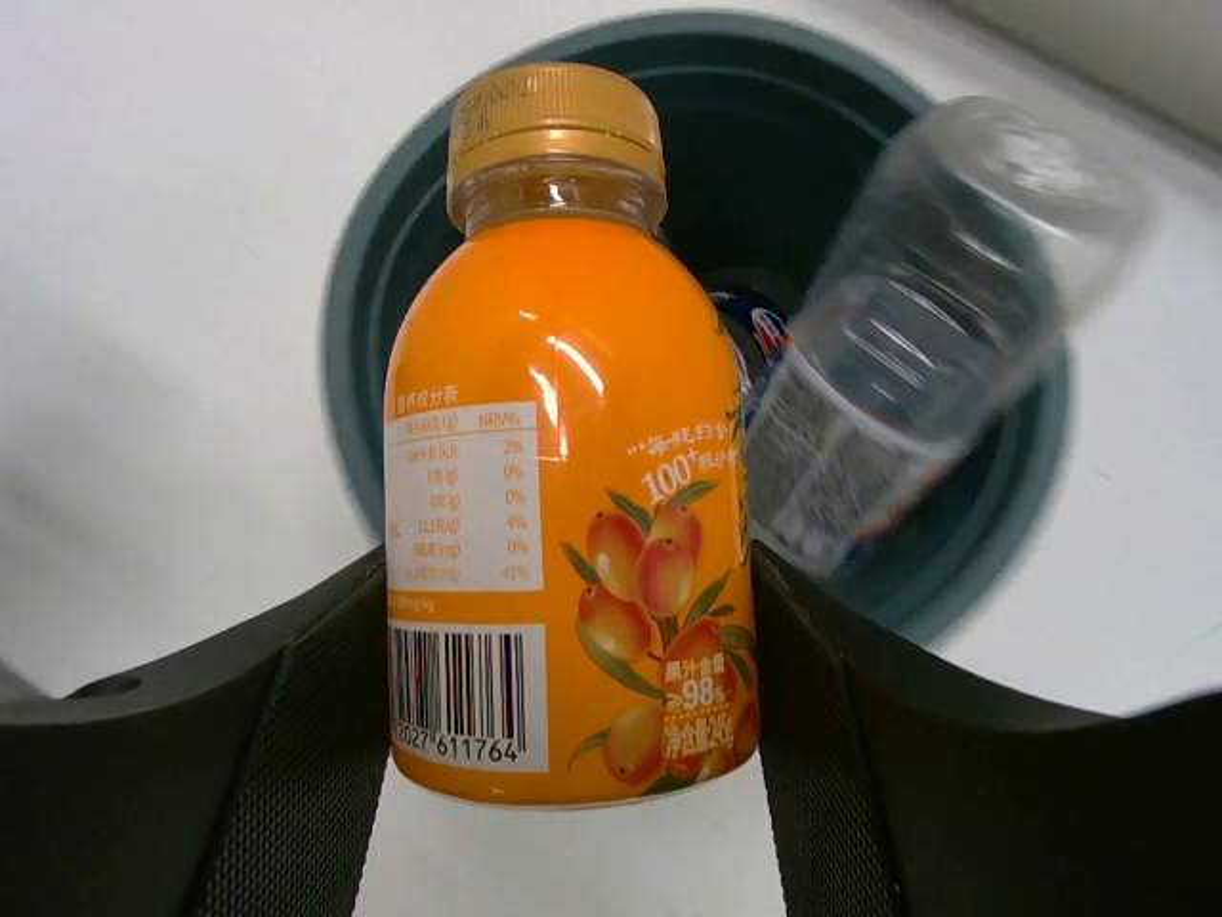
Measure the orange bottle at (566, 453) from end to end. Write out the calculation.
Actual size: about 11.5 cm
Endpoints: (556, 63), (576, 802)
Size in pixels = sqrt((576 - 556)^2 + (802 - 63)^2) = 739 px
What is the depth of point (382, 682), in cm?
12.4
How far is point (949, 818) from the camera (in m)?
0.058
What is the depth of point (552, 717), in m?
0.099
